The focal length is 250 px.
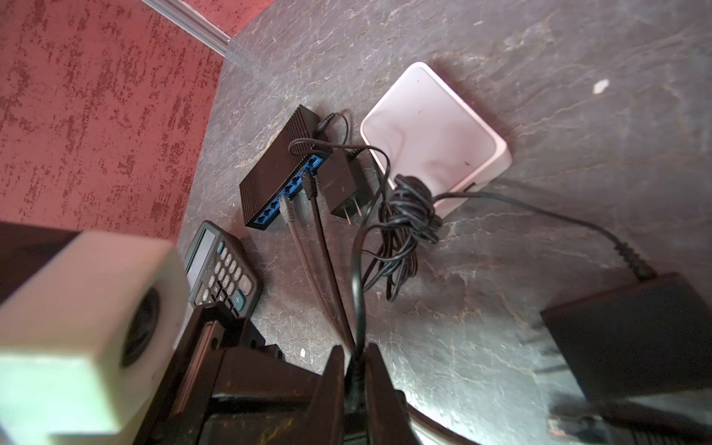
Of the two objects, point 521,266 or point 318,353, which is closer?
point 521,266

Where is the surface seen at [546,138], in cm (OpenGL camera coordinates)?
(11.6, 4.3, -14.9)

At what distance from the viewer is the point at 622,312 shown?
10.2 cm

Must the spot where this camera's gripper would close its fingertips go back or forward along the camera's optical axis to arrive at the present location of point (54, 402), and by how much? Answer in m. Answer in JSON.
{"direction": "back", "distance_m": 0.048}

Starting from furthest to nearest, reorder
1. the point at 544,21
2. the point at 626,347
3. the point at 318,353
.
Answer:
the point at 318,353, the point at 544,21, the point at 626,347

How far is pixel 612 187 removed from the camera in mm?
127

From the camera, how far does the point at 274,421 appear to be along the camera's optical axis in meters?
0.09

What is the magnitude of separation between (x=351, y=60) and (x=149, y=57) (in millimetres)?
536

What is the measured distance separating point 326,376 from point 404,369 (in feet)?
0.41

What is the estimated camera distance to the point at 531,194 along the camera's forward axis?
0.15 m

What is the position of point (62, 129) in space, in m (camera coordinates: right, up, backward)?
(-0.533, 0.148, -0.461)

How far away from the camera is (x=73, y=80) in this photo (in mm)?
466

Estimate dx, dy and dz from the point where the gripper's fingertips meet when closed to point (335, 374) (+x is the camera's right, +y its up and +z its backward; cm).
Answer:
(-0.4, 0.5, 1.8)

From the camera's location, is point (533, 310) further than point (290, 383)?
Yes

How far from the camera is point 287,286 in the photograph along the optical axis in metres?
0.28

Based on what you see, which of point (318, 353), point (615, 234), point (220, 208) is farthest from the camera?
point (220, 208)

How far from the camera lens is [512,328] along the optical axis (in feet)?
0.47

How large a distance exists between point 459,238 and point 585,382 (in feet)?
0.28

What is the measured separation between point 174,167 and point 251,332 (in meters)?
0.60

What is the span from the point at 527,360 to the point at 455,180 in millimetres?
101

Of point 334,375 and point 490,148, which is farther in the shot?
point 490,148

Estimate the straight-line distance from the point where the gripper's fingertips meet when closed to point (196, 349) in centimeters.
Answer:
7.7

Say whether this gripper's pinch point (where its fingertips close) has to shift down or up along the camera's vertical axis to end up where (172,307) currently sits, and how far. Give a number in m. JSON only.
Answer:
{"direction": "up", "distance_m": 0.027}

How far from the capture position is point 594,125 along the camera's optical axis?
13.6cm

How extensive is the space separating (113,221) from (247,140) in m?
0.36

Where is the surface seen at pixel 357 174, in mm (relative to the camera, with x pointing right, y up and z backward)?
(5, 34, -223)

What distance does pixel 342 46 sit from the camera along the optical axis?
299 mm
